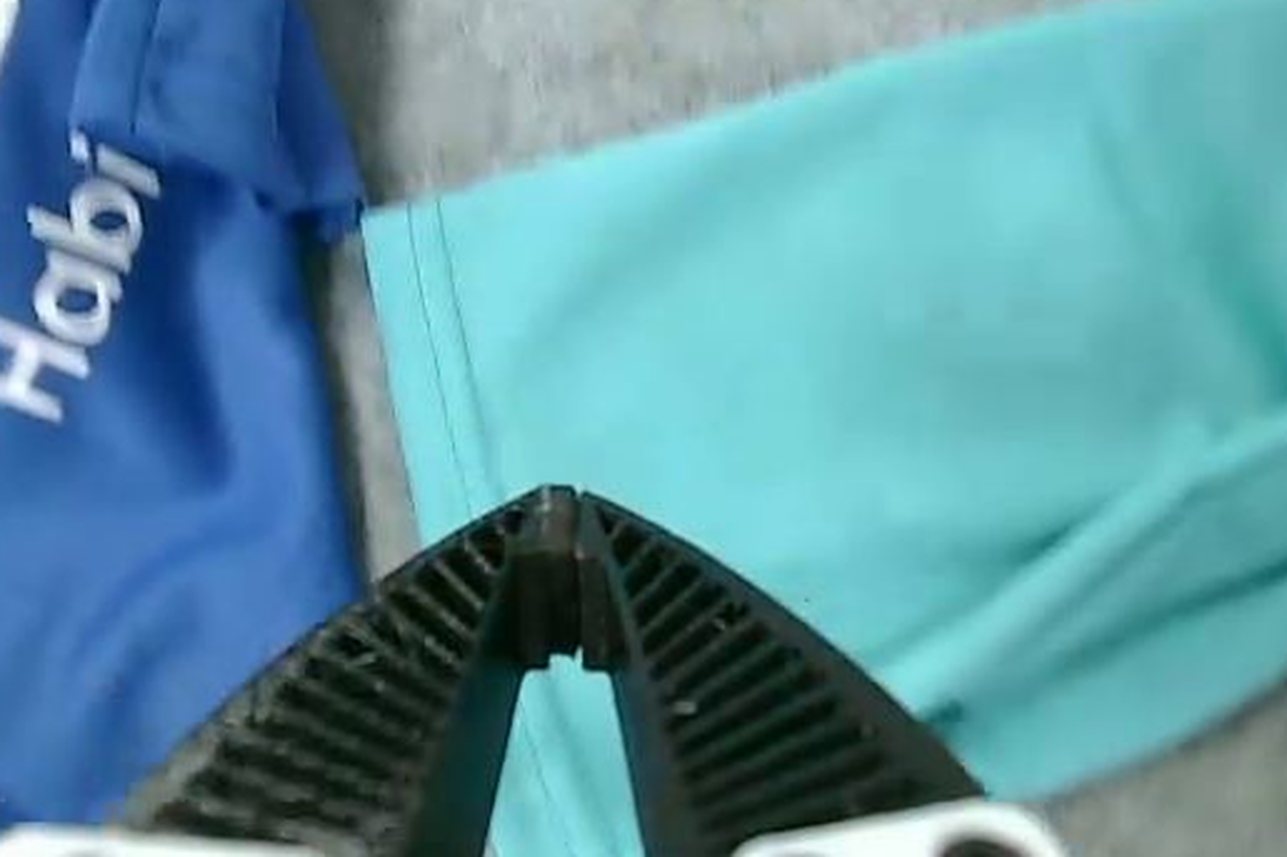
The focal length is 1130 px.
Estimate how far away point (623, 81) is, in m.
0.250
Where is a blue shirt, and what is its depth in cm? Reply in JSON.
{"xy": [98, 528], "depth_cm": 23.1}
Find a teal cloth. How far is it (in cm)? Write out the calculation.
Location: (1020, 341)
Opposite edges: (891, 59), (1068, 788)
Apparent span = sqrt((1068 - 891)^2 + (788 - 59)^2) = 750 px
Physical span ≈ 14.9 cm
Depth = focal length * physical span / apparent span = 1130 * 14.9 / 750 = 22.4 cm
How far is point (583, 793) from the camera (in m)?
0.220
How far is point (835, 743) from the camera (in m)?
0.086
